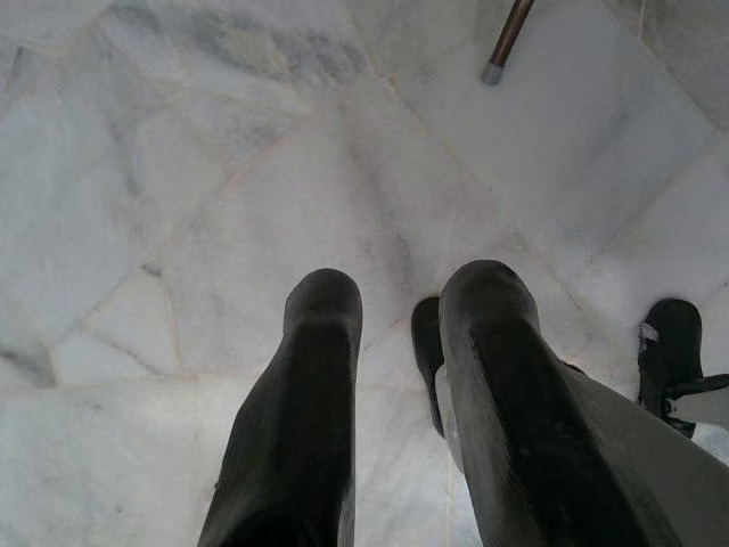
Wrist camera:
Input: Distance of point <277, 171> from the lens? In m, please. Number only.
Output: 0.59
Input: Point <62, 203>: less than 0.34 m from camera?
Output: no
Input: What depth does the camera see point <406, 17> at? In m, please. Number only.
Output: 0.58
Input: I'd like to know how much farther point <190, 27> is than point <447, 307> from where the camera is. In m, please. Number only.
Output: 0.50
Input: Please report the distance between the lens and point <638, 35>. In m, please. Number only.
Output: 0.56
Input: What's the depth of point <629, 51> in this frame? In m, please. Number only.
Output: 0.56
